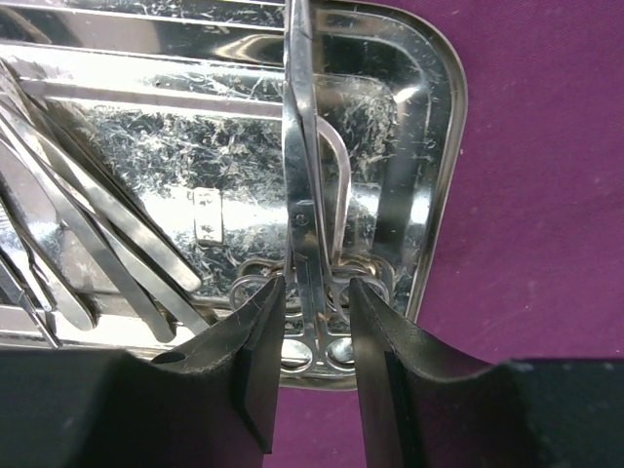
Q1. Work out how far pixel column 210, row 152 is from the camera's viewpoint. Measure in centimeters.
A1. 15.1 cm.

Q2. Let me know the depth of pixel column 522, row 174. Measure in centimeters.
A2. 15.0 cm.

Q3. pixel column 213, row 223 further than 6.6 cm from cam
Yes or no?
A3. Yes.

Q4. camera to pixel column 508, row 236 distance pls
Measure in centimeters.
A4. 16.2 cm.

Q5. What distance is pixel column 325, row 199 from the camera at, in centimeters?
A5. 15.5 cm.

